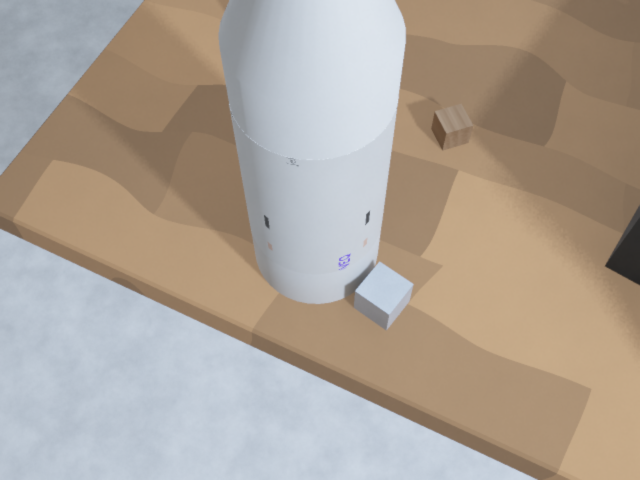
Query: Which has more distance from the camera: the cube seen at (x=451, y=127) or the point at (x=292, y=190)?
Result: Of the point at (x=292, y=190) and the cube seen at (x=451, y=127), the one sitting further away is the cube seen at (x=451, y=127).
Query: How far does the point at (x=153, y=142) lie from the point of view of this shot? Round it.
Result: The distance from the camera to the point at (x=153, y=142) comes out to 51 centimeters.
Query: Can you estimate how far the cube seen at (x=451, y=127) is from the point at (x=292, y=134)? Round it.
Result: In the real scene, the point at (x=292, y=134) and the cube seen at (x=451, y=127) are separated by 21 centimeters, point to point.
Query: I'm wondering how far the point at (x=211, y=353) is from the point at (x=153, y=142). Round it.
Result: The direct distance between the point at (x=153, y=142) and the point at (x=211, y=353) works out to 88 centimeters.
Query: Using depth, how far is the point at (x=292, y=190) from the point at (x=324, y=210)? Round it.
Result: The straight-line distance between the point at (x=292, y=190) and the point at (x=324, y=210) is 2 centimeters.
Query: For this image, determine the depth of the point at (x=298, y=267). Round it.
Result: Relative to the camera, the point at (x=298, y=267) sits at a depth of 41 centimeters.
